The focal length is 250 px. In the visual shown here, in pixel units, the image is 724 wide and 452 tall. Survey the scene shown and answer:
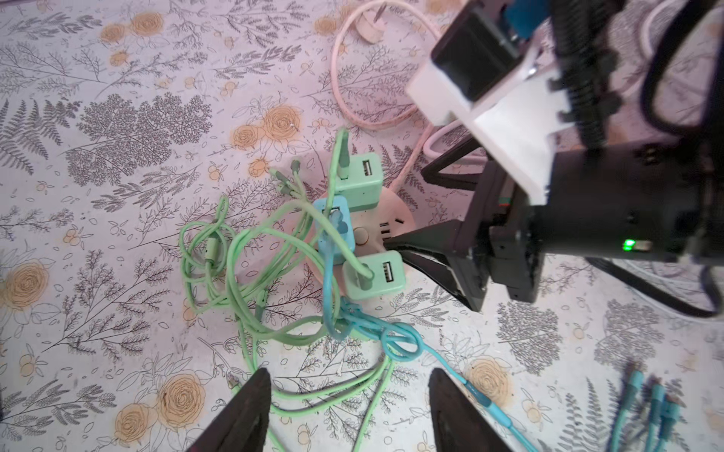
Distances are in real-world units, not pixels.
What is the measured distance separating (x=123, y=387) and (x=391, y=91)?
1.211 ft

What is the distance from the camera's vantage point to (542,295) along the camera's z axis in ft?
0.775

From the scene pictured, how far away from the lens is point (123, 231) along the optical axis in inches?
9.59

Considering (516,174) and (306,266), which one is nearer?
(516,174)

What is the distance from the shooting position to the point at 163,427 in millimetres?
205

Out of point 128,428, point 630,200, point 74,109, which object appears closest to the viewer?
point 630,200

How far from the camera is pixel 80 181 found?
0.837ft

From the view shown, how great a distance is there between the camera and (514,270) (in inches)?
5.40

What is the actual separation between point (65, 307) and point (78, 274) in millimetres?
28

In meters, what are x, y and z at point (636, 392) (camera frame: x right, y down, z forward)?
(0.245, 0.126, 0.218)

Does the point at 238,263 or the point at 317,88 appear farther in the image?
the point at 317,88

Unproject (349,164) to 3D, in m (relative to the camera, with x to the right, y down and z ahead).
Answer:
(-0.003, -0.049, 0.188)

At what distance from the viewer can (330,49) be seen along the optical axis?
0.302 meters

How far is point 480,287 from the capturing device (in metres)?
0.150

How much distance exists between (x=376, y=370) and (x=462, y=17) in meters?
0.221

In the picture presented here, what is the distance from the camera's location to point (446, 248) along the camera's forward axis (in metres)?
0.138

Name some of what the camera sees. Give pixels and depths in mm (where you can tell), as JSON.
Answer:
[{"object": "socket", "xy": [385, 225], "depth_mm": 223}, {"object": "green cables", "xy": [251, 274]}]

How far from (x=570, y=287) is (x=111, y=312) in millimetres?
422
